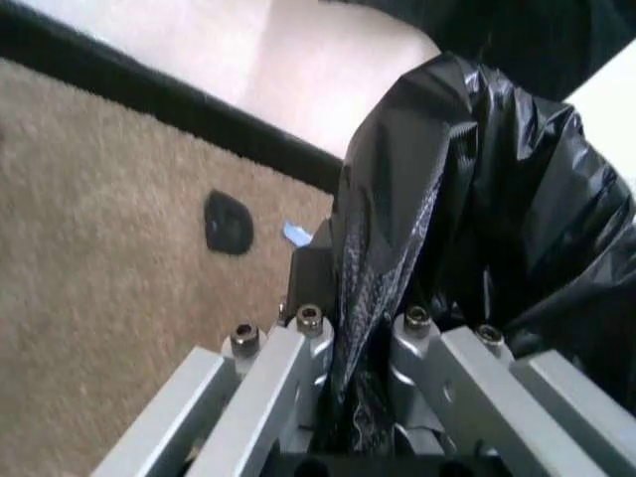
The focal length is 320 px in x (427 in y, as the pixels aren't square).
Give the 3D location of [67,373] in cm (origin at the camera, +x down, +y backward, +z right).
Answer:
(7.6, -25.1, -19.5)

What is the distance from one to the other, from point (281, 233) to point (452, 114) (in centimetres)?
33.0

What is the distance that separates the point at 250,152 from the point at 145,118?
126 millimetres

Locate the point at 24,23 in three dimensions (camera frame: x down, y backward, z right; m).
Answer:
(-0.145, -0.282, -0.256)

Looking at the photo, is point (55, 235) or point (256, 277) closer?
point (55, 235)

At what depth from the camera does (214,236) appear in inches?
14.51

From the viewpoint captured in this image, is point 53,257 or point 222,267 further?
point 222,267

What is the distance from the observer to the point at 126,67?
0.324 metres

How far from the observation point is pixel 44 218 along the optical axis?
27.5 cm

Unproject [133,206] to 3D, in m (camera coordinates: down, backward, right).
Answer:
(-0.028, -0.326, -0.185)

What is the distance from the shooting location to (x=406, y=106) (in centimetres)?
11.5

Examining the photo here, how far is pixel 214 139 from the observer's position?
1.322 ft

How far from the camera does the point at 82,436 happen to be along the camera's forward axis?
24.4cm

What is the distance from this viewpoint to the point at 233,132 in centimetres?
40.3

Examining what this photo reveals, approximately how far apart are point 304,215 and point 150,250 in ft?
0.685

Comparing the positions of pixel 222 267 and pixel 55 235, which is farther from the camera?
pixel 222 267

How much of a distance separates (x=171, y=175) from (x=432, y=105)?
0.322m

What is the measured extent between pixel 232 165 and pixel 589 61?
38.8cm

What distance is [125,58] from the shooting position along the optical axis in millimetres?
317

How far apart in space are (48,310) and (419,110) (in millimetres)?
299

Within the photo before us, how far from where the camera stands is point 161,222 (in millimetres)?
338
